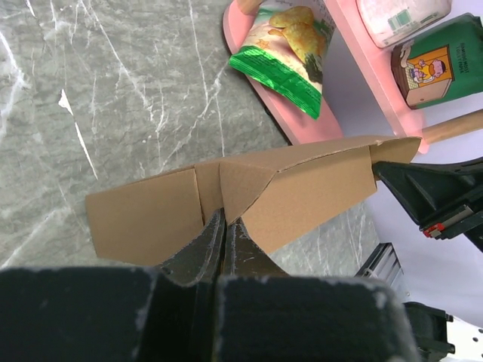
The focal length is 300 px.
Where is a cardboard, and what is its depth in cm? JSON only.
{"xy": [284, 191], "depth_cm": 20.1}
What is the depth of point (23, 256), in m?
0.250
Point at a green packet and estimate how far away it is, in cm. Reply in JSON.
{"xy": [282, 52], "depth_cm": 45.7}
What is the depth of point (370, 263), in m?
0.684
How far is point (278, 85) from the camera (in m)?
0.485
